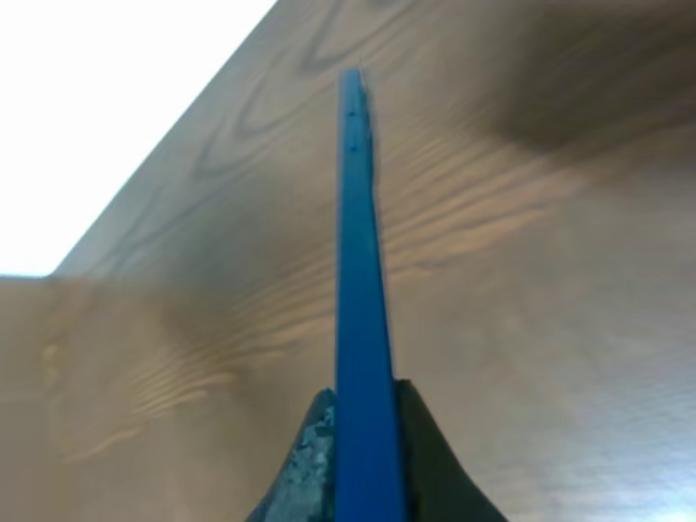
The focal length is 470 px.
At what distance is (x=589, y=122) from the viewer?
0.289 meters

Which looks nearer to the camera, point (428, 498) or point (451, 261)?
point (428, 498)

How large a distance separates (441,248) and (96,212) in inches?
24.27

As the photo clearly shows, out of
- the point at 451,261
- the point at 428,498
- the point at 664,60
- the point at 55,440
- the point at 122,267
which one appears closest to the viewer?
the point at 428,498

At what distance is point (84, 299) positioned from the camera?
0.773m

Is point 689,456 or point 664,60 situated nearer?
point 689,456

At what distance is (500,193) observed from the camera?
0.322 metres

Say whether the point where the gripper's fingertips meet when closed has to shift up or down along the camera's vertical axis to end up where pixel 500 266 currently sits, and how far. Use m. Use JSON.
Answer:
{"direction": "up", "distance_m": 0.031}

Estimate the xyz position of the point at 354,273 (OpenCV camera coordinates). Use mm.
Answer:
(1, 2, 93)

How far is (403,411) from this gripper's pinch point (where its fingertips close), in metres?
0.017

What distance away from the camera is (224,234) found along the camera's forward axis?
531 mm

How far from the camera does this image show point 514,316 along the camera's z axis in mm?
308

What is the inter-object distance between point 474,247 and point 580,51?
0.466 feet

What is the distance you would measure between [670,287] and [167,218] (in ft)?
1.816

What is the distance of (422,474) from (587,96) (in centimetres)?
29.7

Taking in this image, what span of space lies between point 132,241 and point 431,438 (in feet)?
2.247

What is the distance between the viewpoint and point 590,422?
273 mm

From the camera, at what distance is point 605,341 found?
0.891ft

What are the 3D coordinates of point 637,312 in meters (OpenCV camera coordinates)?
(0.164, 0.029, 0.263)

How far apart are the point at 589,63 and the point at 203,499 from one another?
53.9 centimetres

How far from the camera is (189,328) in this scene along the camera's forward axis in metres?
0.559

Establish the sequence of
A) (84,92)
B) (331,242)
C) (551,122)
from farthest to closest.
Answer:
(84,92) > (331,242) > (551,122)

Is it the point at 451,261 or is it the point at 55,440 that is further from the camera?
the point at 55,440

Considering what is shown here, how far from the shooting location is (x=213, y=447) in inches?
19.97

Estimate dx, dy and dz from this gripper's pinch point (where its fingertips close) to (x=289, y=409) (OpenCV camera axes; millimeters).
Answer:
(-55, 103, 342)

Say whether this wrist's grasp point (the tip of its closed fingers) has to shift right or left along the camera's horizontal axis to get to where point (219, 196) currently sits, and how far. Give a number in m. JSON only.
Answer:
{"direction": "left", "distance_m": 0.148}

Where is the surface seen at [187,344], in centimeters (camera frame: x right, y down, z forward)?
(-18.9, 9.9, 55.8)
